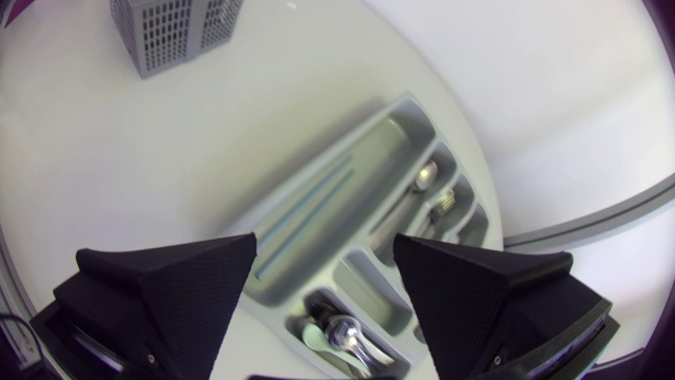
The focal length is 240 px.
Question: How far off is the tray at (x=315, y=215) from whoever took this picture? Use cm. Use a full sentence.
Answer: In camera coordinates, the tray at (x=315, y=215) has a depth of 26.8 centimeters.

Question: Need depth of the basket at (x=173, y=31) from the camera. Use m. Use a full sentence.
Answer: The basket at (x=173, y=31) sits 0.183 meters from the camera.

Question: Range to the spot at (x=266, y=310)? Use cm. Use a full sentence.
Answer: The spot at (x=266, y=310) is at a depth of 18.0 centimeters.

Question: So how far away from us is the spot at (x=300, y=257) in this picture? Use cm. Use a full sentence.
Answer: The distance from the camera to the spot at (x=300, y=257) is 24.3 centimeters.

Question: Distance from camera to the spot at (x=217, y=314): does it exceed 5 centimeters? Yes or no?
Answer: yes

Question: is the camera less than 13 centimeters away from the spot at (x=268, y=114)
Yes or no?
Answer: no

